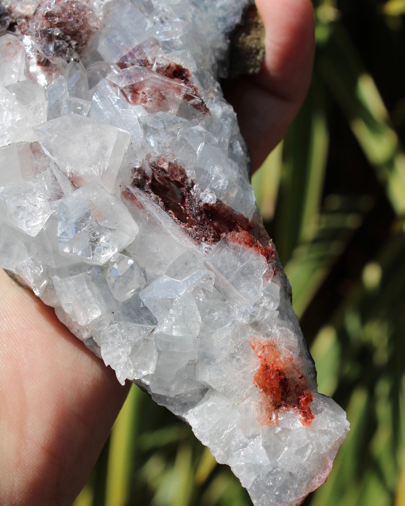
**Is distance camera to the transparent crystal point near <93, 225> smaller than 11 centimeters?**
No.

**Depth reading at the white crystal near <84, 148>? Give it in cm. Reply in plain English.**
Its depth is about 22.6 centimeters.

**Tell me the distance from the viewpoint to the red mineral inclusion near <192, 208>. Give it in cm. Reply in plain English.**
I'd say 23.4 centimeters.

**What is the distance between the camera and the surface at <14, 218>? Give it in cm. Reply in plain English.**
22.2 centimeters, roughly.

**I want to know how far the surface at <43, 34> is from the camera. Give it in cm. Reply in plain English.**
24.8 centimeters or so.

